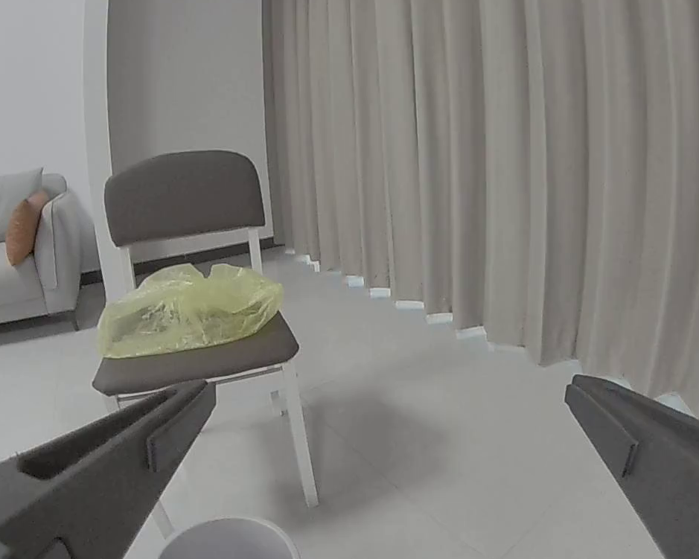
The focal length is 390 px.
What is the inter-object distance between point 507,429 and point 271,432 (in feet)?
2.218

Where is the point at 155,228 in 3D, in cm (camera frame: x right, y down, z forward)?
(-47.7, -11.0, 89.8)

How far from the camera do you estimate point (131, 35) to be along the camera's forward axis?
2037 mm

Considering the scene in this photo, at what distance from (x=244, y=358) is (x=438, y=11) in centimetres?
143.7

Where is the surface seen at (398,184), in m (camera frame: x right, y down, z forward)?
(0.222, -0.429, 1.711)

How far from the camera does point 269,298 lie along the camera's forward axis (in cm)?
77.7

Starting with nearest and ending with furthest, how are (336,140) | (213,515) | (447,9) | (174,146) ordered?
(213,515) < (447,9) < (336,140) < (174,146)

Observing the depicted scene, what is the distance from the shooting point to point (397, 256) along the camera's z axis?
183.1cm

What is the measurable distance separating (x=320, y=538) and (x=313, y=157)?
1.917 m

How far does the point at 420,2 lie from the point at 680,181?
119.2cm

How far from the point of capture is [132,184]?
857 mm

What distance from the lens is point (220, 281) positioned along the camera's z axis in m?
0.792

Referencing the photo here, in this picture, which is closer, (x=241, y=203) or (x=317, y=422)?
(x=241, y=203)

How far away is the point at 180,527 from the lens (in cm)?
82.2

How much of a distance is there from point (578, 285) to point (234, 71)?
2.561 m

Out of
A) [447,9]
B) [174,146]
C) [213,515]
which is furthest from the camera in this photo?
[174,146]

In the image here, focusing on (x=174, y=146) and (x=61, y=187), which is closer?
(x=61, y=187)

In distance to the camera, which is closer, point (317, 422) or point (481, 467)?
point (481, 467)

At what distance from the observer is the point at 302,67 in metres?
2.139

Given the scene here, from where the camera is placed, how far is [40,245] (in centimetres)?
154.0

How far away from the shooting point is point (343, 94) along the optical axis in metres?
1.863

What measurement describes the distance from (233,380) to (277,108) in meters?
2.294

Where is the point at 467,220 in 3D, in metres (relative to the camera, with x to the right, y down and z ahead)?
(0.452, -0.216, 1.424)
